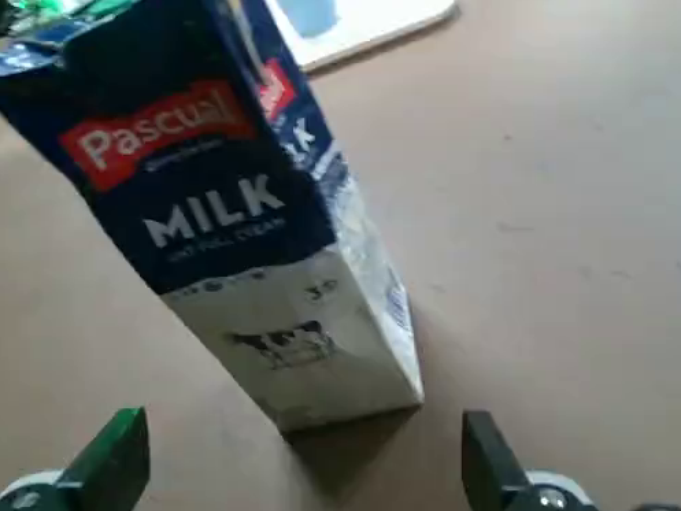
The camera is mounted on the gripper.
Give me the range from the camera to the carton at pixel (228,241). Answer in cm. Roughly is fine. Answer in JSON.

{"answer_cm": 17}

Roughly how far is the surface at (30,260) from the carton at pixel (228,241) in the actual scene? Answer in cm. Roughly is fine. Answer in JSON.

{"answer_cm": 36}

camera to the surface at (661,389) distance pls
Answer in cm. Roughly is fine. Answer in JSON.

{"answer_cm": 22}

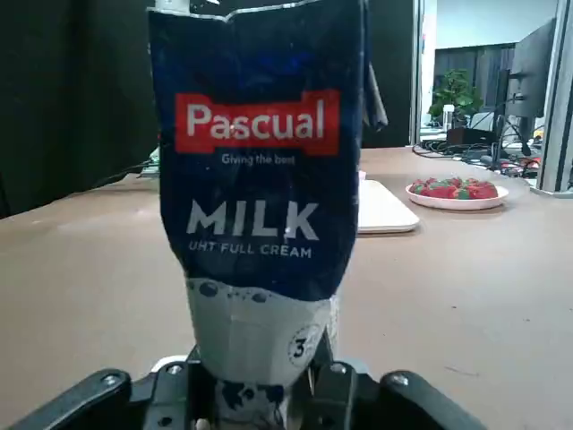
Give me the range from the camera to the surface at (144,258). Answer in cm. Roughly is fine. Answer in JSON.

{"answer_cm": 47}

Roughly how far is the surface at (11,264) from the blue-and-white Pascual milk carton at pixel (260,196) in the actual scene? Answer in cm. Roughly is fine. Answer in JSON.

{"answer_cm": 54}

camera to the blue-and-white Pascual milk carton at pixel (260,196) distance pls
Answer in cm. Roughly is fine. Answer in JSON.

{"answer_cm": 9}

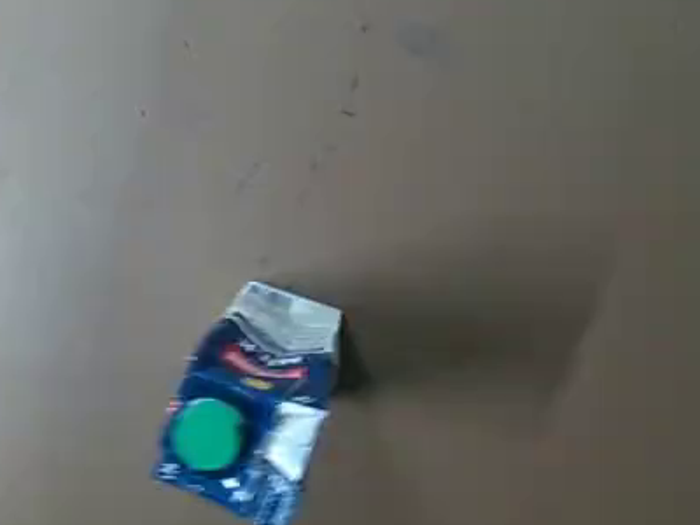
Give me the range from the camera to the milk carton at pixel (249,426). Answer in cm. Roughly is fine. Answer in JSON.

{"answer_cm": 31}

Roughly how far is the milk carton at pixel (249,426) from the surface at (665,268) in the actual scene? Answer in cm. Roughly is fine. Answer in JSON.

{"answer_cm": 33}

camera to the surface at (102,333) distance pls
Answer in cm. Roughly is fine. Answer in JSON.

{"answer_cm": 50}

